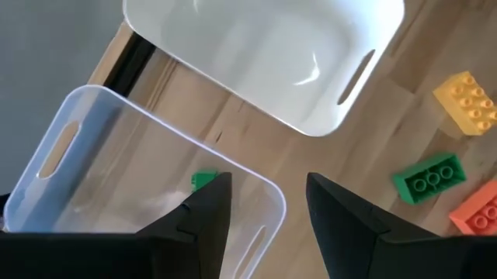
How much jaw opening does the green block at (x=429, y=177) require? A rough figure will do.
4cm.

